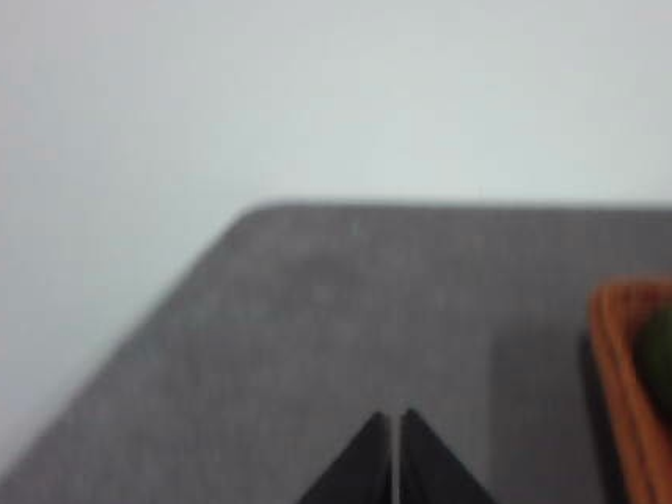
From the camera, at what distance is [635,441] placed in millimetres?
317

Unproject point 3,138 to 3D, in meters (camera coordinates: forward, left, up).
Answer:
(0.791, 0.348, 0.119)

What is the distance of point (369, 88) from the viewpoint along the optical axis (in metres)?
0.71

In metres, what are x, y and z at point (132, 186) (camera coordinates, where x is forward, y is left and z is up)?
(0.794, 0.218, 0.071)

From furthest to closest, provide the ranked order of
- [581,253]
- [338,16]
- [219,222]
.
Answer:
[219,222] → [338,16] → [581,253]

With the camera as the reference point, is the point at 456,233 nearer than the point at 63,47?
Yes

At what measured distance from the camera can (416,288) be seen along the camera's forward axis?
592 millimetres

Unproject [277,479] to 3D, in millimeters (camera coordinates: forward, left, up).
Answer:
(398, 32, -126)

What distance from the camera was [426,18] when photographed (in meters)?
0.67

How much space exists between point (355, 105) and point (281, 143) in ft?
0.29

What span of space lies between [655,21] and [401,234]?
1.004 feet

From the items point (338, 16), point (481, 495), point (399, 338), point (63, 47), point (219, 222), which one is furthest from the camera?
point (219, 222)

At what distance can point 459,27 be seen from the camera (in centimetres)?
66.7

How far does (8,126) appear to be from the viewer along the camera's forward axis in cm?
78.3

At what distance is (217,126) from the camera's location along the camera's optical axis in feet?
2.46

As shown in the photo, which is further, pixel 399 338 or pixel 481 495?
pixel 399 338

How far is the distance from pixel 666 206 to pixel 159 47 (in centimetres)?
53.3

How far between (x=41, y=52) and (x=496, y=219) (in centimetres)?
48.3

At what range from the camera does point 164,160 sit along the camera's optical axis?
0.78 m

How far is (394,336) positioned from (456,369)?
0.202 ft

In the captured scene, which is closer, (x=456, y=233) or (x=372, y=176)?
(x=456, y=233)

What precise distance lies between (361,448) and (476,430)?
33.3 cm

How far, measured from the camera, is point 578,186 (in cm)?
71.6
